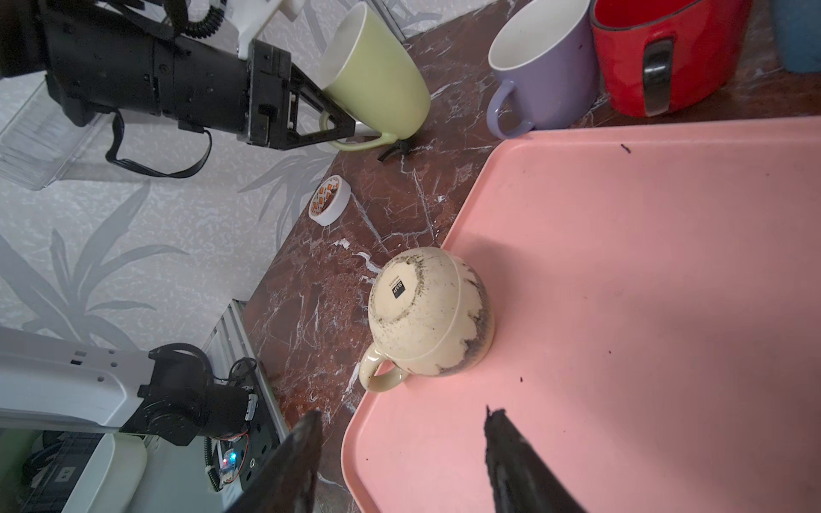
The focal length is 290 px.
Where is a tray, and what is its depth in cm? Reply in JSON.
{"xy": [639, 239], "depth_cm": 21.5}
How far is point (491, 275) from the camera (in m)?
0.280
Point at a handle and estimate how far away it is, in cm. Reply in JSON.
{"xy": [509, 86], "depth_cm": 27.1}
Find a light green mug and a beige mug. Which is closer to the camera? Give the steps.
Light green mug: at (369, 75), depth ≈ 26.4 cm
Beige mug: at (431, 321), depth ≈ 20.3 cm
Comparison: 20.3 < 26.4
Closer to the camera: beige mug
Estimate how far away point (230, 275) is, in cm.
67.6
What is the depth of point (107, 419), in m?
0.309
